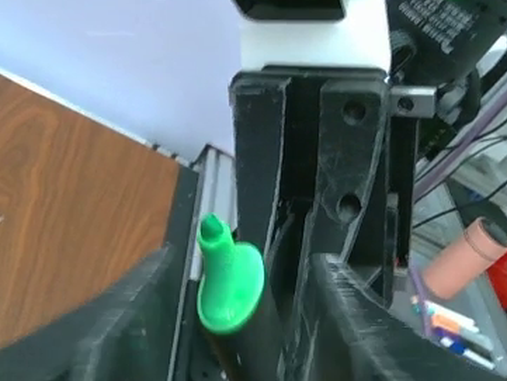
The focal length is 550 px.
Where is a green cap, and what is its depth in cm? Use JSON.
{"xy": [231, 290], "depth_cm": 13.4}
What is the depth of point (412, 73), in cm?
26.0
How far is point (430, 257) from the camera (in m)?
0.96
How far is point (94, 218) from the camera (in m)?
0.60
